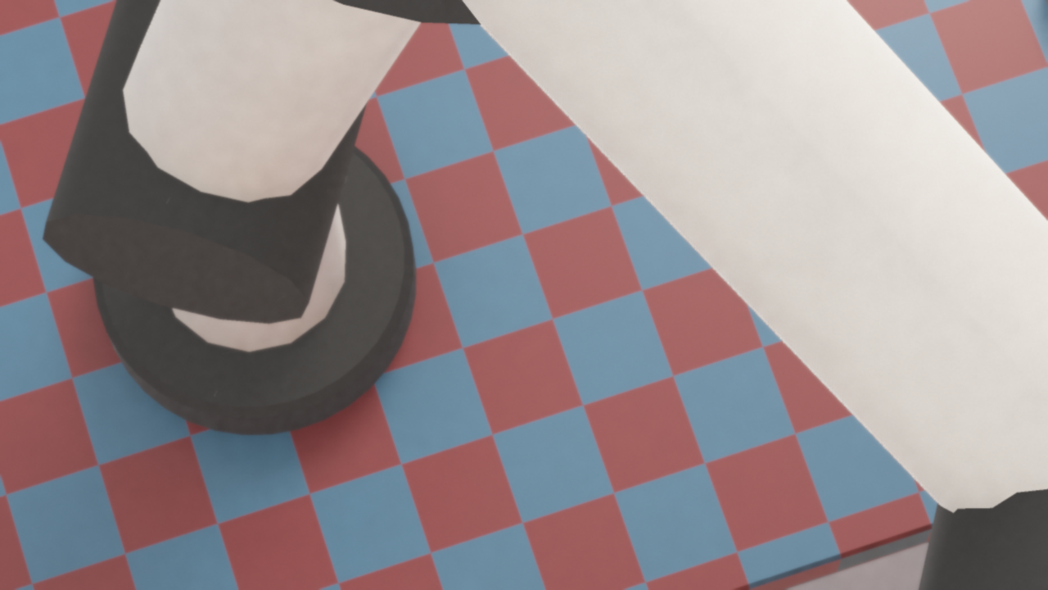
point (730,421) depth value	1.44 meters
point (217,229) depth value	1.21 meters
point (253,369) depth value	1.41 meters
